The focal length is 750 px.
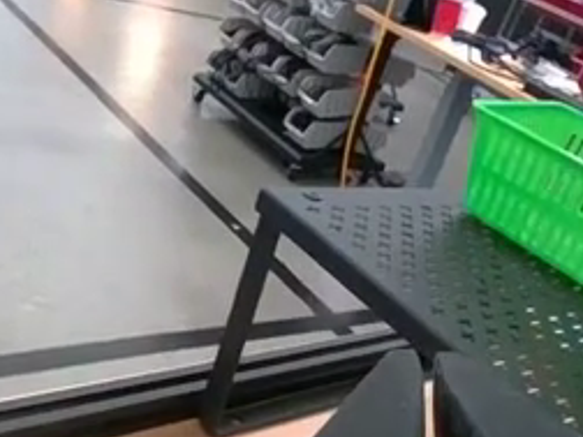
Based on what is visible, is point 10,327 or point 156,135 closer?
point 10,327

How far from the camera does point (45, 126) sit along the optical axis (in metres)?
2.925

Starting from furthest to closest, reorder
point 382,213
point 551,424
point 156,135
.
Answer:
point 156,135 > point 382,213 > point 551,424

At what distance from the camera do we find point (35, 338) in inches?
70.13

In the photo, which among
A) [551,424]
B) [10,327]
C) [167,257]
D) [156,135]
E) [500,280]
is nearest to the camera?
[551,424]

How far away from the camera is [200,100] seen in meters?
3.692

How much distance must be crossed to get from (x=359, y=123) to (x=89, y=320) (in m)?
1.543

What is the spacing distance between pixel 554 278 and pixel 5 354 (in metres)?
1.558

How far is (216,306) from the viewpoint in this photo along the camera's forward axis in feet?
6.965

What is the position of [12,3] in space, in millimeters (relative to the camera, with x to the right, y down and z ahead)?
(-1468, -1138, 4197)

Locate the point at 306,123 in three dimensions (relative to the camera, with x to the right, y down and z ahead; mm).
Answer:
(71, -393, 3170)

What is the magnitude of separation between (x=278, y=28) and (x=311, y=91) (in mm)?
350

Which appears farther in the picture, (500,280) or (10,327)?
(10,327)

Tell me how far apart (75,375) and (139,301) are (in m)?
0.369

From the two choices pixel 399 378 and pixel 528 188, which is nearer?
pixel 399 378

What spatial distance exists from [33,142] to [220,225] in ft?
2.456

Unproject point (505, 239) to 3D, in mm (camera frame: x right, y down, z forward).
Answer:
(111, 11, 379)

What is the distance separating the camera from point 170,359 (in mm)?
1838

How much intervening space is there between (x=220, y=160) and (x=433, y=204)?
2.738 meters

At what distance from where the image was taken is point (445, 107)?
2.845 m

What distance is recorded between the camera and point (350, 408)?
8.3 cm

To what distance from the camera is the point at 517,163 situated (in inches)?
14.48

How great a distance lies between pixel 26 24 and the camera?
3972 millimetres
